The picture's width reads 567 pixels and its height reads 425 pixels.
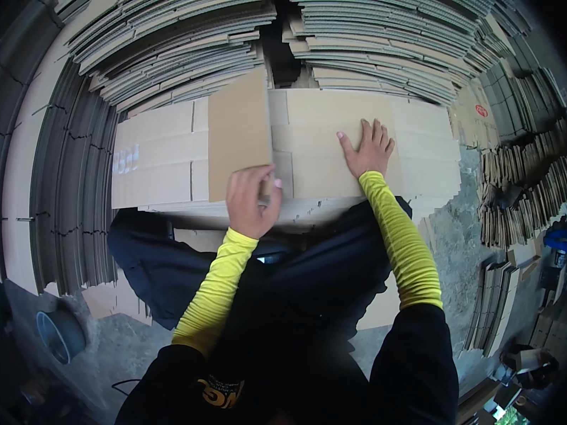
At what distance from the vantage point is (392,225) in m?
0.368

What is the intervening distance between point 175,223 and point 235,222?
464 millimetres

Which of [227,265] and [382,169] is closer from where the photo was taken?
[227,265]

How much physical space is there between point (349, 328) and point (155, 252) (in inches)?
19.67

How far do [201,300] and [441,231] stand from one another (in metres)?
1.444

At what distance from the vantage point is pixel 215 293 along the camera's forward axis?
36.0 cm

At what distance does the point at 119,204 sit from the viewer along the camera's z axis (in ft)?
1.553

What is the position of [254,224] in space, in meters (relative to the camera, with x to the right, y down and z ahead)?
(-0.048, 0.020, 0.362)

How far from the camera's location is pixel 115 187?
0.479 meters

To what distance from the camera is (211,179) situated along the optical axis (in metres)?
0.467

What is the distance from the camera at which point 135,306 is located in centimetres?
88.2

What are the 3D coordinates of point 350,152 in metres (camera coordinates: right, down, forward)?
(0.154, -0.137, 0.467)

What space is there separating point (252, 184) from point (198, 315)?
254 mm

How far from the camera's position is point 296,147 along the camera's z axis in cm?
48.1

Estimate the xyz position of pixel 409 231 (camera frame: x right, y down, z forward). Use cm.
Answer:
(22.4, 3.2, 34.1)

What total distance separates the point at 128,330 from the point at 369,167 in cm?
152.0

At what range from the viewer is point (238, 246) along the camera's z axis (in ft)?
1.239

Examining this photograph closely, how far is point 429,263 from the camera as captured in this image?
29.3cm

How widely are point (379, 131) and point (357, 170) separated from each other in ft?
0.401
